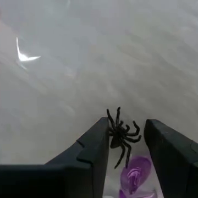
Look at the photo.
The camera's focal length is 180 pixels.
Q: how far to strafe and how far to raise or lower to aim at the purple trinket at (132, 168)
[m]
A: 0.001 m left, 0.015 m down
